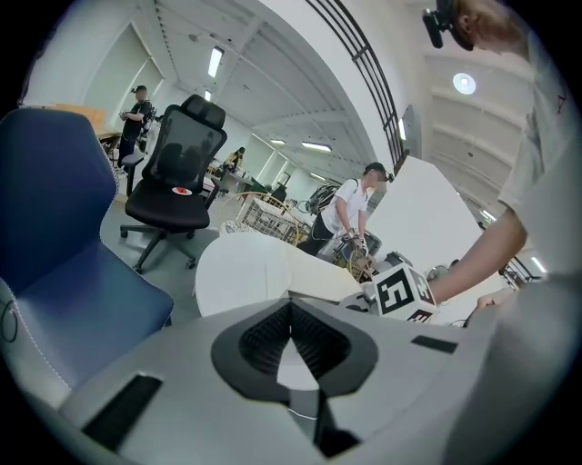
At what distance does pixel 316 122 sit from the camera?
260.3 cm

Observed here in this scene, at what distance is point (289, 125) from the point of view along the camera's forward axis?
357.6cm

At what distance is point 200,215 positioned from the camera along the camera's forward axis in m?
0.80

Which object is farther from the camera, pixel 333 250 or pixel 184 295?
pixel 333 250

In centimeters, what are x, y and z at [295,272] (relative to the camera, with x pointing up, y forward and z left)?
(-8.5, 27.9, -1.1)

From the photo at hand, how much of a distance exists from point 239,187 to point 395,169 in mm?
4506

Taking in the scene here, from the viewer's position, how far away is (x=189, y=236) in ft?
3.80

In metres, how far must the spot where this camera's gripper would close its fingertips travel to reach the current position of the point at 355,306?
0.18

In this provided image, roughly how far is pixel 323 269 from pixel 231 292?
0.24m

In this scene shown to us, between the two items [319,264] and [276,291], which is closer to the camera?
[276,291]

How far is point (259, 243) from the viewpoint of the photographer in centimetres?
45.4

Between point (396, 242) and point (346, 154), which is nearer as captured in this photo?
point (396, 242)

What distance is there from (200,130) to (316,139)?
3.76 metres

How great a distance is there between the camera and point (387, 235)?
9.922 ft

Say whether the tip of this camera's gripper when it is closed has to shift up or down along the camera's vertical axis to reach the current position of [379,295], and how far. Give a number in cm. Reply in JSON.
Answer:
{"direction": "down", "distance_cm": 4.2}

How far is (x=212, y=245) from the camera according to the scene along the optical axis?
314mm

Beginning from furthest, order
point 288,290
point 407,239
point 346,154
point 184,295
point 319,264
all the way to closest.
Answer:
1. point 346,154
2. point 407,239
3. point 184,295
4. point 319,264
5. point 288,290

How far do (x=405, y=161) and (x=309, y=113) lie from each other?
2974 mm

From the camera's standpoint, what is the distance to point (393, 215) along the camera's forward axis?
3034 millimetres

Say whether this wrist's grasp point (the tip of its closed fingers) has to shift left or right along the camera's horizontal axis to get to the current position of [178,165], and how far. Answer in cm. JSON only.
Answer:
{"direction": "left", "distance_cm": 82.7}

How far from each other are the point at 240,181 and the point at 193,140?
2.94m

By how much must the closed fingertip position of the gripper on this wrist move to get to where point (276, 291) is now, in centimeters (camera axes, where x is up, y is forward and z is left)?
(-5.3, 11.9, 3.1)

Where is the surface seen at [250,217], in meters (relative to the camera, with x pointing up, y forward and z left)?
(0.198, 1.921, 0.562)

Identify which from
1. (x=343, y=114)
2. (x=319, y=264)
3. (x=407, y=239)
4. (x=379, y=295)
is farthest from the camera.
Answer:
(x=407, y=239)

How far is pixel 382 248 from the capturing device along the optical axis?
303.2cm

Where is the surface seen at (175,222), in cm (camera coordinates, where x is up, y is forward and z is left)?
(5.1, 62.8, 62.3)

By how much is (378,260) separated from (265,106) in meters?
5.09
